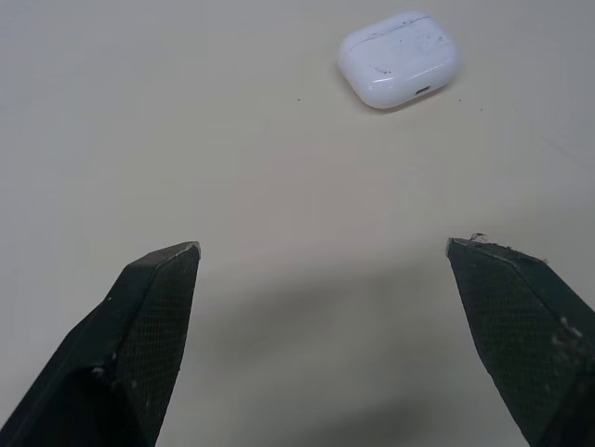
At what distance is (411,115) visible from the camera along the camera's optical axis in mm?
166

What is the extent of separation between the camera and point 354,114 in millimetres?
170

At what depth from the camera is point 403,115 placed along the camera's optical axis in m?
0.167

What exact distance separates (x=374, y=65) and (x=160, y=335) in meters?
0.140

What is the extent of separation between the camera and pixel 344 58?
16.8cm

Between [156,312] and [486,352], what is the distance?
0.234 feet

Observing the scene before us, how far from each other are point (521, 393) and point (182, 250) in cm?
7.9

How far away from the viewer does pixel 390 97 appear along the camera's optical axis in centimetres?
16.1

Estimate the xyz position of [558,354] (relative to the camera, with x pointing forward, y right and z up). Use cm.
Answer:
(6.1, 4.4, -2.2)

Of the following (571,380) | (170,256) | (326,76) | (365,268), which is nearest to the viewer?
(571,380)

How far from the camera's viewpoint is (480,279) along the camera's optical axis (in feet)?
0.276

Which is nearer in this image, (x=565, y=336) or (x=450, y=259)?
(x=565, y=336)

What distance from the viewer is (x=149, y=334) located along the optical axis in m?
0.067

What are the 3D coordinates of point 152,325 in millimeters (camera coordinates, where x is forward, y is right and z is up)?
(68, -27, -19)

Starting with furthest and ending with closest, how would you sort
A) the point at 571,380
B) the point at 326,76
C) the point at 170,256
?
the point at 326,76 > the point at 170,256 > the point at 571,380

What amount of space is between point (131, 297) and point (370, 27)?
16.1 cm

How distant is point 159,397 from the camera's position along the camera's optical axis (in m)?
0.069

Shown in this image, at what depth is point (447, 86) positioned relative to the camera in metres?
0.170

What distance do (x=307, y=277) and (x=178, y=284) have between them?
0.055 meters

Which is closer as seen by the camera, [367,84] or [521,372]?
[521,372]

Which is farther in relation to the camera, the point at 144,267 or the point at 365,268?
the point at 365,268

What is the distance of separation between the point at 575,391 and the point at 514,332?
0.048 ft

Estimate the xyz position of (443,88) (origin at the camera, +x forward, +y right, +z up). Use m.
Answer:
(0.170, 0.069, 0.063)
